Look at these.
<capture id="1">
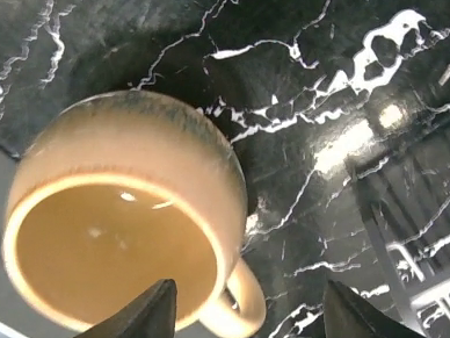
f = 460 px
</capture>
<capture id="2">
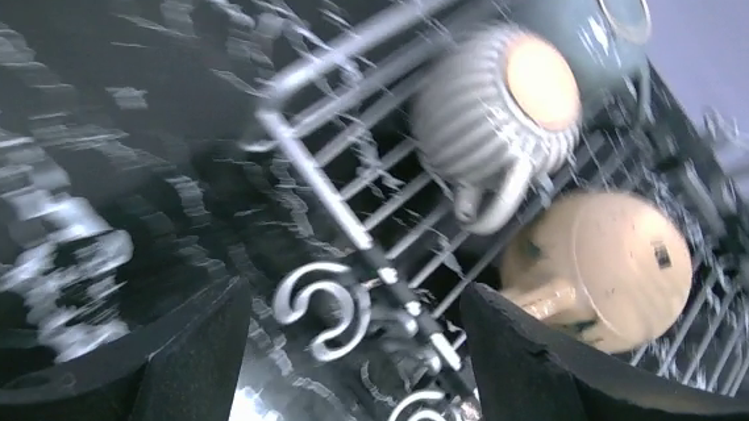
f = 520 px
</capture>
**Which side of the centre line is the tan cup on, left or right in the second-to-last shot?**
left

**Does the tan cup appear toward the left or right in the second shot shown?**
right

